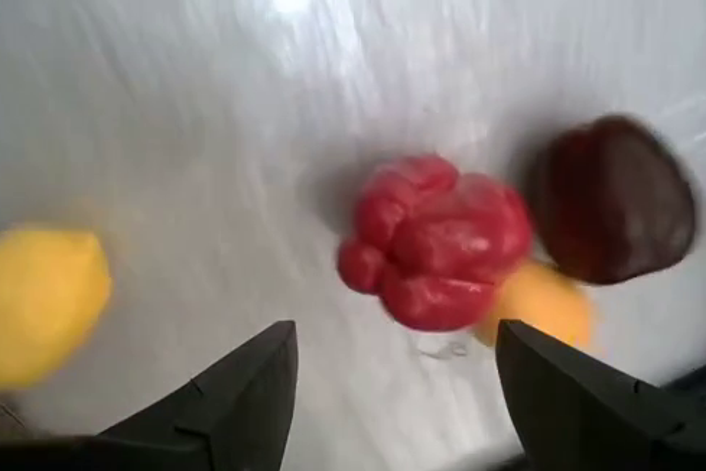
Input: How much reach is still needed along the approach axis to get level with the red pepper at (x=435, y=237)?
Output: 7 centimetres
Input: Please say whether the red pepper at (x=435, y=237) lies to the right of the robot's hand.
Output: Yes
